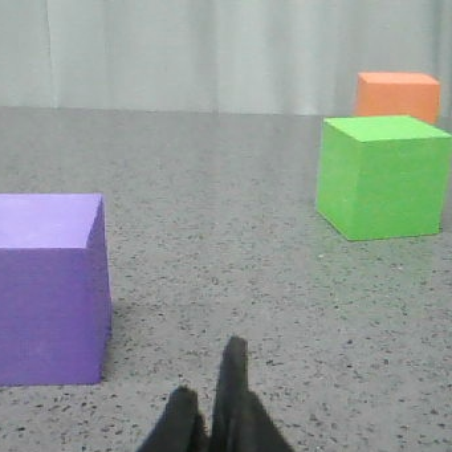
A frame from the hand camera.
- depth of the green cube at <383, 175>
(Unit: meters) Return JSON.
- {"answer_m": 0.384}
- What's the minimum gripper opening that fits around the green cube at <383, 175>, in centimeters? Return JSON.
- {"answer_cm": 8.0}
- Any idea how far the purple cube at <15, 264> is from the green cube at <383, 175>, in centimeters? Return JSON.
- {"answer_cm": 23.3}
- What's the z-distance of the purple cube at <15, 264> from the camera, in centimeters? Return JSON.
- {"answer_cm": 23.5}
